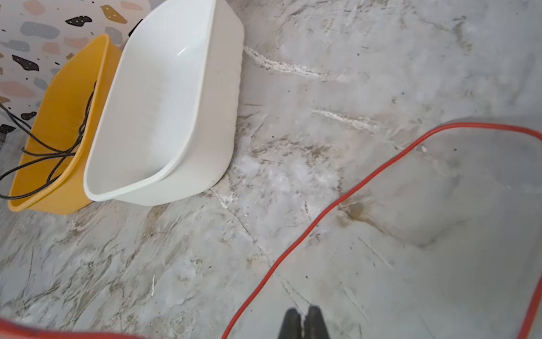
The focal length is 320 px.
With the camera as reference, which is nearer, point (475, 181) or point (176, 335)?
point (475, 181)

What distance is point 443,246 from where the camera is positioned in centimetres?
18.8

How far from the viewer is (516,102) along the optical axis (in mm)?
187

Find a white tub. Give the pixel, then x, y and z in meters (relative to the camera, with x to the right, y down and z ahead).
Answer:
[163, 94], at (-0.144, -0.097, 0.442)

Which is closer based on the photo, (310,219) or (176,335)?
(310,219)

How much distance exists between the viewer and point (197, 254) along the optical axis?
0.310 m

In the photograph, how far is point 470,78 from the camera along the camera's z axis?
8.23 inches

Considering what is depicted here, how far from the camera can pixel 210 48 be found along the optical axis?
1.001ft

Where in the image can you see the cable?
[345,198]

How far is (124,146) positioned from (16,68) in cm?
45.4

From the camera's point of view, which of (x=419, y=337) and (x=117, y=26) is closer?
(x=419, y=337)

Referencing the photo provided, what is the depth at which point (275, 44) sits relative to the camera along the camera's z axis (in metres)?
0.351

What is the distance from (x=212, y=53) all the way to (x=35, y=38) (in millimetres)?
477

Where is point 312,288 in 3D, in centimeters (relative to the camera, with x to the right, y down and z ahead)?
(3.1, 7.8, 23.1)

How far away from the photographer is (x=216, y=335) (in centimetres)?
26.8

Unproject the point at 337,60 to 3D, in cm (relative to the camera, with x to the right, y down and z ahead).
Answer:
(6.4, -9.7, 28.9)

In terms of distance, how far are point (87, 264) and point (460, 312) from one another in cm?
40.2

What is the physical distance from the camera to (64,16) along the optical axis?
55.7cm

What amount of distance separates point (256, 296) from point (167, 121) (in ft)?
0.827
